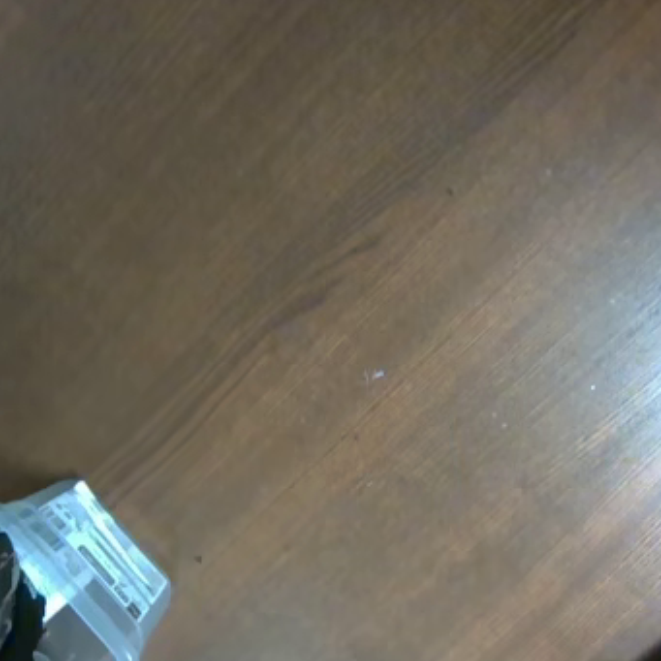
Is the separation between the container at x=103, y=586 and the tool tip below 62cm? Yes or no? -> Yes
